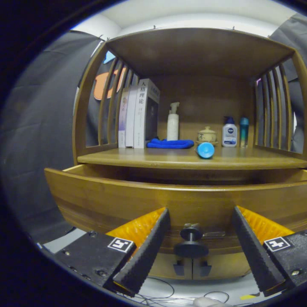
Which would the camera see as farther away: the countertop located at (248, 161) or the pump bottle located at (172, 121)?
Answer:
The pump bottle
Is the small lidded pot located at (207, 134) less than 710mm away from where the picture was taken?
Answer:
Yes
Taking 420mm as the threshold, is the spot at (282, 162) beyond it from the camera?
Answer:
No
